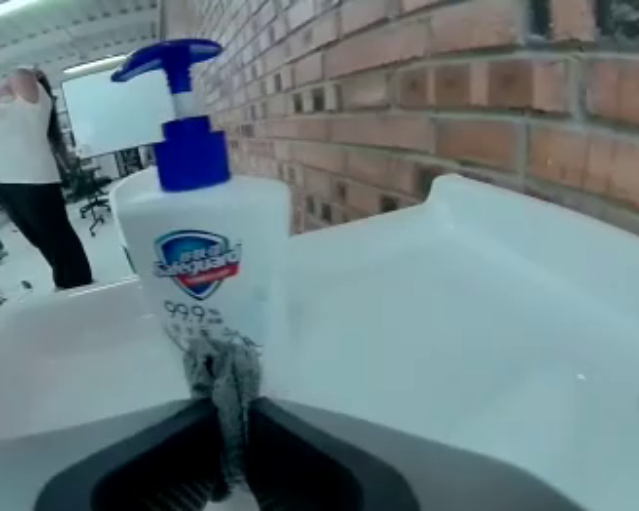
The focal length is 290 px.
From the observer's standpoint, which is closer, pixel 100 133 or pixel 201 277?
pixel 201 277

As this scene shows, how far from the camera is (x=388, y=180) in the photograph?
1.514 ft

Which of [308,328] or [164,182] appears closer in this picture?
[164,182]

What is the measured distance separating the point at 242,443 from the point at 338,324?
13.2 cm

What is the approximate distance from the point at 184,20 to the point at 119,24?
2458 millimetres

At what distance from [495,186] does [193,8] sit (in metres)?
1.674

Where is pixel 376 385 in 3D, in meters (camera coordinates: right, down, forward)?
(0.037, 0.078, 0.175)

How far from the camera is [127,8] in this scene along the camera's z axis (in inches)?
96.60

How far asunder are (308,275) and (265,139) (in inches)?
28.20

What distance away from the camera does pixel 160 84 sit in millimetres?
2289

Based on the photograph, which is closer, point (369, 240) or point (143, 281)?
point (143, 281)

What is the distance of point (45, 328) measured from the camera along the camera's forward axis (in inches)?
6.21

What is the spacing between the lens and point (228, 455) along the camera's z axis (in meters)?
0.094

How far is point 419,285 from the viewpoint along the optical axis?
0.257 metres

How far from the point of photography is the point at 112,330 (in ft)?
0.587

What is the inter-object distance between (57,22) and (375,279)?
465.9 centimetres

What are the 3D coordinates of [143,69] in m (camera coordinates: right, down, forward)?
(-0.060, -0.070, 0.084)

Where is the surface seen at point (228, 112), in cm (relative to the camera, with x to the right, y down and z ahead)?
(-35.7, -61.0, 112.6)

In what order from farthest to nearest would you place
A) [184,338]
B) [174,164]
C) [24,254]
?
[24,254] → [184,338] → [174,164]

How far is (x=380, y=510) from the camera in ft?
0.170

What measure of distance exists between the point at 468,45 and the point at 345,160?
29.5 centimetres

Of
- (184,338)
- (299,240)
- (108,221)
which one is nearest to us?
(184,338)

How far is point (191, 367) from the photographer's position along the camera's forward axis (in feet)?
0.333
